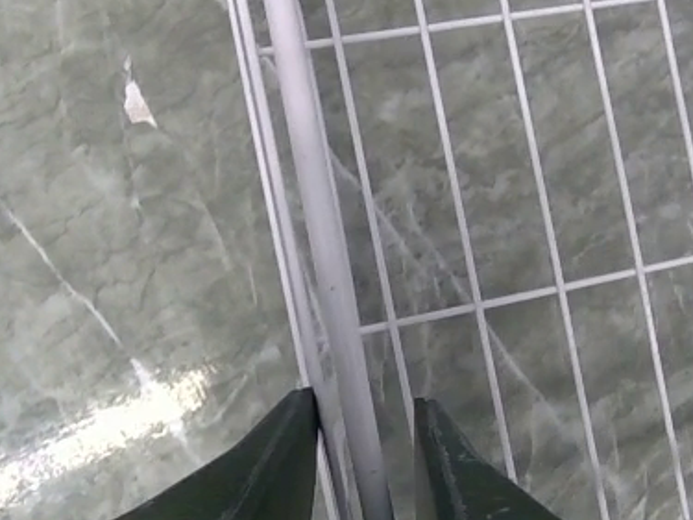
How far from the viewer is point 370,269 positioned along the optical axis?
0.841ft

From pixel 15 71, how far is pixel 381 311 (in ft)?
0.477

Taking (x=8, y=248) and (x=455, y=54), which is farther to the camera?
(x=455, y=54)

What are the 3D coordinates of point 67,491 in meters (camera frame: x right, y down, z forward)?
(-0.092, 0.076, 0.238)

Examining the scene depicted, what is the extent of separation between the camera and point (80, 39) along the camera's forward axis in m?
0.255

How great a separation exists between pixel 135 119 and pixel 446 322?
127 millimetres

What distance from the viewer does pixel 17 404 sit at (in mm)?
240

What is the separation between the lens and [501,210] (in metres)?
0.264

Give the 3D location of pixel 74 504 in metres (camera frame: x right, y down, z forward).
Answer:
(-0.090, 0.081, 0.238)

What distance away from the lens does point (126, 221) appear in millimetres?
250

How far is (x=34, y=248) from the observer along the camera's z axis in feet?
0.807

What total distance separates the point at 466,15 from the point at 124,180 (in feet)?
0.444

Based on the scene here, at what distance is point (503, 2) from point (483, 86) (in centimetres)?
3.3

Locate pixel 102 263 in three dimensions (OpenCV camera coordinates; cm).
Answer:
(-8.1, 0.2, 24.8)

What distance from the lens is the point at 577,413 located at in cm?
25.9

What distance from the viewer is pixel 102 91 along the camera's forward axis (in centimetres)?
25.4

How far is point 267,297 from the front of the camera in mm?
252

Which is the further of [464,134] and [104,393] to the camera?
[464,134]

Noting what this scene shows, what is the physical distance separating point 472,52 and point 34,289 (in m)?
0.173

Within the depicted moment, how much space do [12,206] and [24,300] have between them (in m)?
0.031
